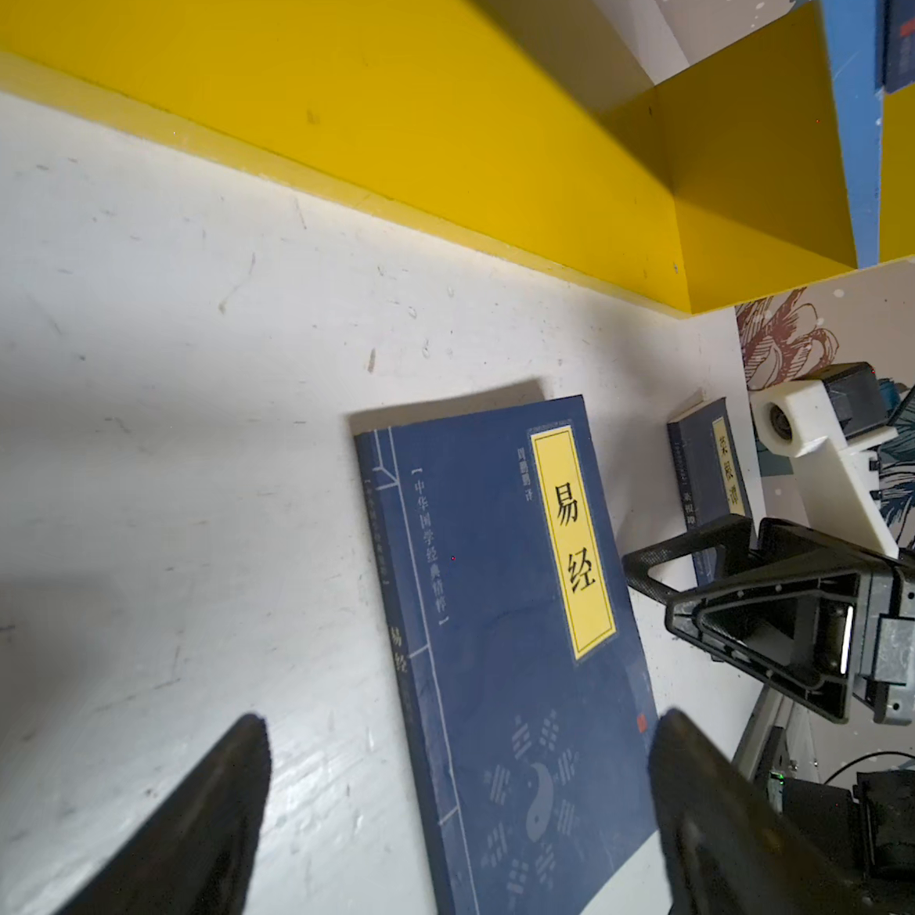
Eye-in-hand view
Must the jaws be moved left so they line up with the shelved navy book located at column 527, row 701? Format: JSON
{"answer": false}
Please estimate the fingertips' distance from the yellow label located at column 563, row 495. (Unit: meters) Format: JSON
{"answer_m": 0.147}
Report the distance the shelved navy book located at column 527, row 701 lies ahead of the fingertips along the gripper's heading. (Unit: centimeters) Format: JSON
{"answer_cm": 7.2}
